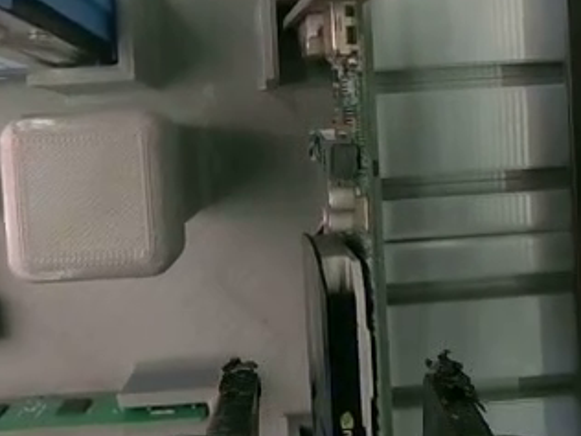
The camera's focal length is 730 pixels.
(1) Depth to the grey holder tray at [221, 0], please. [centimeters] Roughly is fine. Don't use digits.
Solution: Twenty-six centimetres.
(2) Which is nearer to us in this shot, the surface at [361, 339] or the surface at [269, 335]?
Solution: The surface at [361, 339].
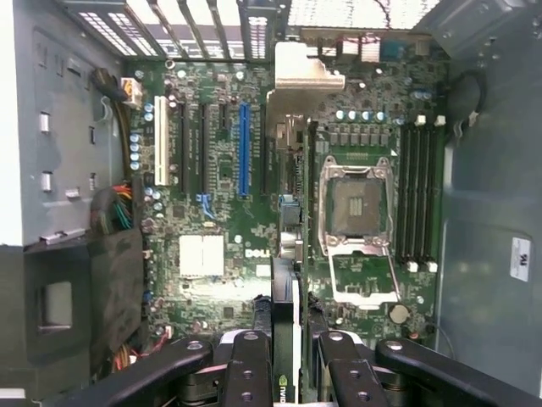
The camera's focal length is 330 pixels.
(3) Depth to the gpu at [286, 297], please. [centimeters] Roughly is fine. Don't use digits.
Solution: Fourteen centimetres.
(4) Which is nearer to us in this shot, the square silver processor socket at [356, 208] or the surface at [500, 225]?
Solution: The surface at [500, 225].
